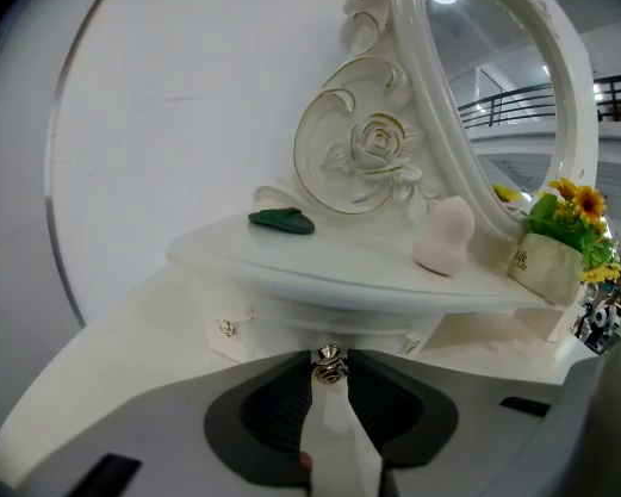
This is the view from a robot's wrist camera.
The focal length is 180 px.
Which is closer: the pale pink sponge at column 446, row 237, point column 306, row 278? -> point column 306, row 278
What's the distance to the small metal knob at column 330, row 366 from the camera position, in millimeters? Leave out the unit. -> 97
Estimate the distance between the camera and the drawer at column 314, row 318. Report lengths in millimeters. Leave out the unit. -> 102
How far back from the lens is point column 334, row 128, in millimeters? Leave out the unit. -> 165
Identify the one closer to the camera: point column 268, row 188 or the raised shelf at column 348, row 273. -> raised shelf at column 348, row 273
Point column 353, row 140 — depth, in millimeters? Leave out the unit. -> 159
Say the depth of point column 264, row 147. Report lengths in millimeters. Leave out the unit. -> 195
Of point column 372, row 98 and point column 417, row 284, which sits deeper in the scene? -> point column 372, row 98
